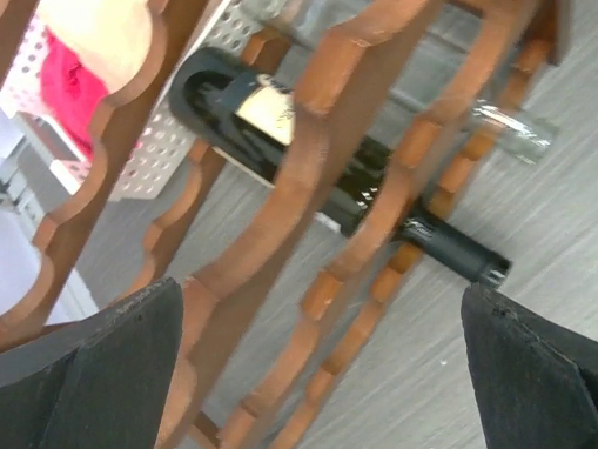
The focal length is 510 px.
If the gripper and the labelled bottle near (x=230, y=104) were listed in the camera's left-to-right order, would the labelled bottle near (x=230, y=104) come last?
no
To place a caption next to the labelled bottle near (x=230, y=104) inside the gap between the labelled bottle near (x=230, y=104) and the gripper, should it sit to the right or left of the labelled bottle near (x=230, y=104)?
right
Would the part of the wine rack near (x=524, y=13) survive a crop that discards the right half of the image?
no
